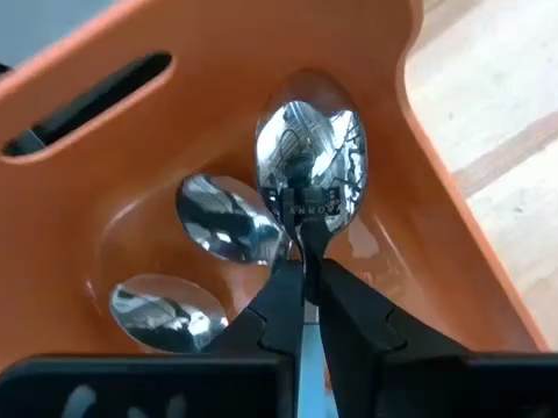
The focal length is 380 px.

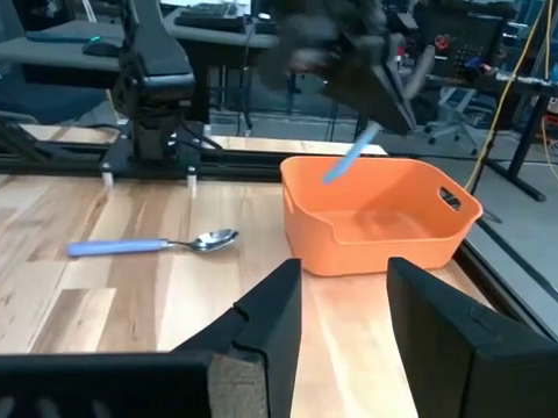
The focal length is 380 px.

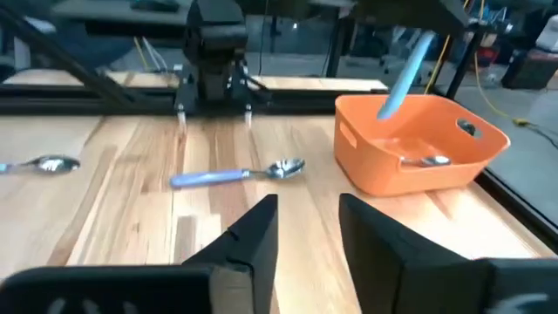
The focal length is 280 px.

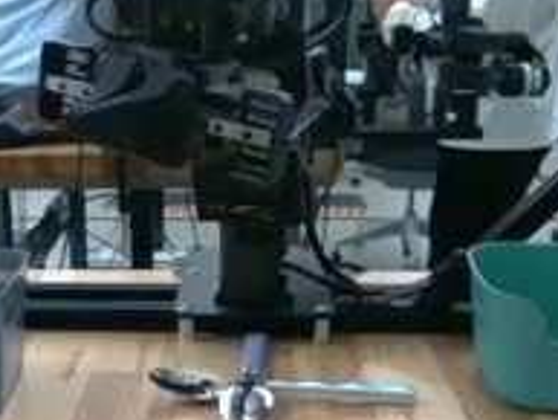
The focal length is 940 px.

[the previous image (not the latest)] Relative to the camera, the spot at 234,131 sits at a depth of 44.5 cm.
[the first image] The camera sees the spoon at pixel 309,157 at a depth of 9.2 cm.
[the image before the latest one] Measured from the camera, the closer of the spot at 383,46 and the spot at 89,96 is the spot at 89,96.
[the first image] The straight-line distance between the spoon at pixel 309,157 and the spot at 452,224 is 4.7 cm.
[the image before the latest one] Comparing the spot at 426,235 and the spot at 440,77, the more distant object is the spot at 440,77.
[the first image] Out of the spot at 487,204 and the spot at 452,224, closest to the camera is the spot at 452,224.
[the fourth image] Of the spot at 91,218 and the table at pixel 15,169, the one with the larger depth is the spot at 91,218.
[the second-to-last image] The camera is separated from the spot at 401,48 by 341.7 cm.
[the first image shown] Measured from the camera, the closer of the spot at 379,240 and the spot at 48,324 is the spot at 48,324.
